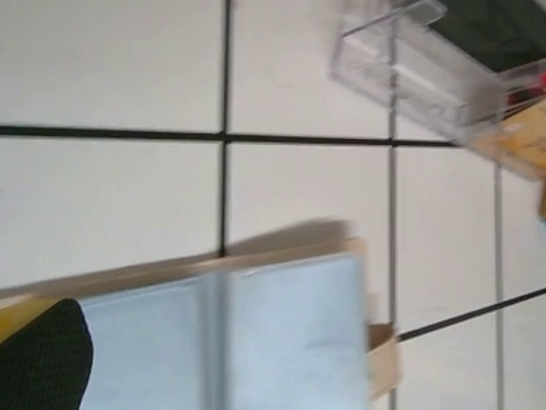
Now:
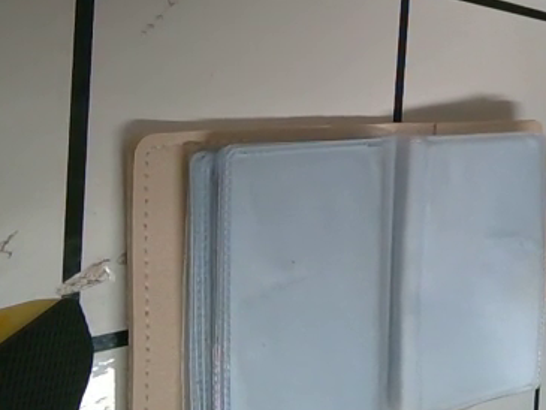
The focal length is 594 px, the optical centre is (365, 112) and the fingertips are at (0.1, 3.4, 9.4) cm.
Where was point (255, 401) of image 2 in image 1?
out of view
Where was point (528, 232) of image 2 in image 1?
[348, 340]
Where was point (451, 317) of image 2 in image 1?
out of view
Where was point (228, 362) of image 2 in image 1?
out of view
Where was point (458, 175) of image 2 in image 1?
[275, 300]
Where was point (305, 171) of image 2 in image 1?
[122, 317]
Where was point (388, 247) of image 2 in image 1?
[211, 370]
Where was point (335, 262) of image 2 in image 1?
[156, 390]
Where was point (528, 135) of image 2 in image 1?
[344, 255]
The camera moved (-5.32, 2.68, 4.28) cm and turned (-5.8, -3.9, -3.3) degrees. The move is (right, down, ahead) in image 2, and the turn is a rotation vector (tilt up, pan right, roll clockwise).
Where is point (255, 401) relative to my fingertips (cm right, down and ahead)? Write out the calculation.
In image 1: out of view, so can't triangulate
Depth: about 15.5 cm
Right of the camera = (x - centre x) * depth / focal length = (255 - 365) * 15.5 / 594 = -2.9 cm
Down from the camera = (y - centre y) * depth / focal length = (401 - 112) * 15.5 / 594 = 7.5 cm
From the fingertips = (right, down, depth) - fingertips = (-2.9, 7.5, 15.5) - (0.1, 3.4, 9.4) = (-3.0, 4.1, 6.1) cm
Between the fingers? no
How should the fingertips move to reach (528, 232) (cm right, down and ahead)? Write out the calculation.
In image 1: (348, 340)
Lens distortion: small
Corrected for the turn = (348, 340) rotated by (5.8, 3.9, 3.3) degrees = (377, 273)
Disparity in x = 377 - 528 = -151 px
Pixels from centre = 377 - 365 = 12 px
Depth = (focal length * move right - pixels from centre * move ahead) / disparity = (594 * (-5.32) - 12 * 4.28) / (-151) = (-3160.08 - 51.36) / (-151) = -3211.44 / (-151) = 21.3 cm
Right of the camera = (x - centre x) * depth / focal length = (528 - 365) * 21.3 / 594 = 5.8 cm
Down from the camera = (y - centre y) * depth / focal length = (232 - 112) * 21.3 / 594 = 4.3 cm
From the fingertips = (right, down, depth) - fingertips = (5.8, 4.3, 21.3) - (0.1, 3.4, 9.4) = (5.7, 0.9, 11.9) cm
Between the fingers? no
